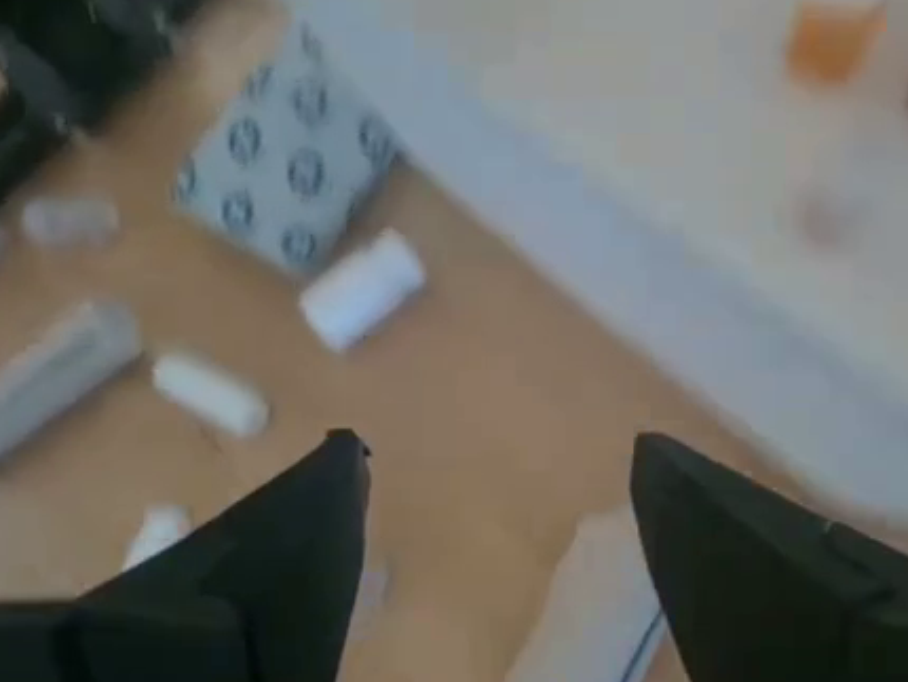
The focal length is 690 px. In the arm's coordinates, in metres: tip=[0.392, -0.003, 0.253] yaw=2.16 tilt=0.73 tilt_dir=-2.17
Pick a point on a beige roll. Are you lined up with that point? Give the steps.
Beige roll: at (585, 611)
Spot straight below the gripper: (632, 530)
Gap right in the picture ≈ -0.022 m
Gap up in the picture ≈ -0.037 m
Picture right, in the arm's axes = (cos(yaw), sin(yaw)) = (cos(2.16), sin(2.16)) = (-0.556, 0.831)
Picture up, in the arm's axes = (-sin(yaw), cos(yaw)) = (-0.831, -0.556)
Move = gap right * picture right + gap up * picture up = -0.022 * (-0.556, 0.831) + (-0.037) * (-0.831, -0.556) = (0.043, 0.002) m
Target = tip + move = (0.392, -0.003) + (0.043, 0.002) = (0.435, -0.001) m
Distance to move = sqrt(0.043^2 + 0.002^2) = 0.043 m
Lined up (within 0.02 m)? 0.043 >= 0.02, so no
